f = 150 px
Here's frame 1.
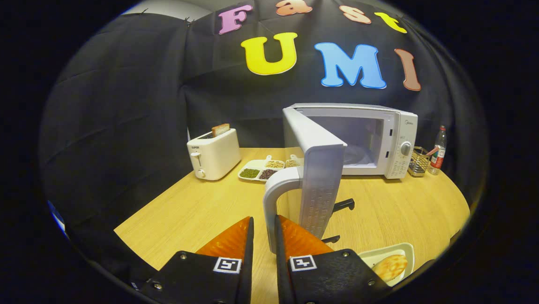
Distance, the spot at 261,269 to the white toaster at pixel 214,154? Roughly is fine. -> 42 cm
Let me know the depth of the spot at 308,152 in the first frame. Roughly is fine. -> 10 cm
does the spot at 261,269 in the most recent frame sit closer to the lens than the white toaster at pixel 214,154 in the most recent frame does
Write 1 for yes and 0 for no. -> 1
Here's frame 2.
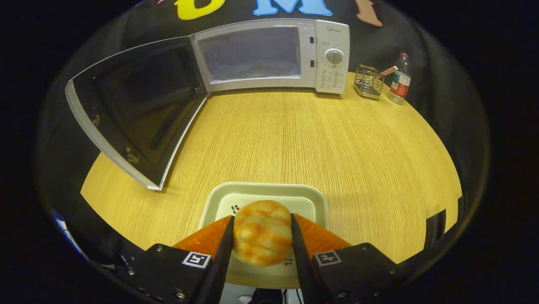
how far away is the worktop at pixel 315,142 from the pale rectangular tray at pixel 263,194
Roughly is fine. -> 14 cm
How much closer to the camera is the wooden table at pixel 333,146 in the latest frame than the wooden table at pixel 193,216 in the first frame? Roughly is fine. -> 9 cm
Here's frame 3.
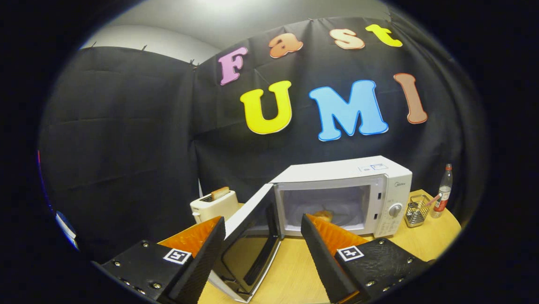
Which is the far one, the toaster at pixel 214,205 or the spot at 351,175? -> the toaster at pixel 214,205
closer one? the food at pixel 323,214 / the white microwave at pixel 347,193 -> the food
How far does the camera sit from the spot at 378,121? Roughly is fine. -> 56 cm
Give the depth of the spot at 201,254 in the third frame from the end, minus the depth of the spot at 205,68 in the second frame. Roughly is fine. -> -27 cm
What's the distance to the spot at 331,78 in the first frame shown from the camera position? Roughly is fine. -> 63 cm
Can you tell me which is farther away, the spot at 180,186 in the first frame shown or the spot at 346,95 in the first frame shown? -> the spot at 346,95 in the first frame shown
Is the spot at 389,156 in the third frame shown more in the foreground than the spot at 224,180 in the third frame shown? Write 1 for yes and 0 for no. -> 1
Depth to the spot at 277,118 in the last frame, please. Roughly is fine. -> 79 cm
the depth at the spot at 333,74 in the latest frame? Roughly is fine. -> 63 cm
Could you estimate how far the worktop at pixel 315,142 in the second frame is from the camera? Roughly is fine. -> 26 cm
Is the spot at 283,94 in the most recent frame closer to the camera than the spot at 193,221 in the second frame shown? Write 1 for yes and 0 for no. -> 0
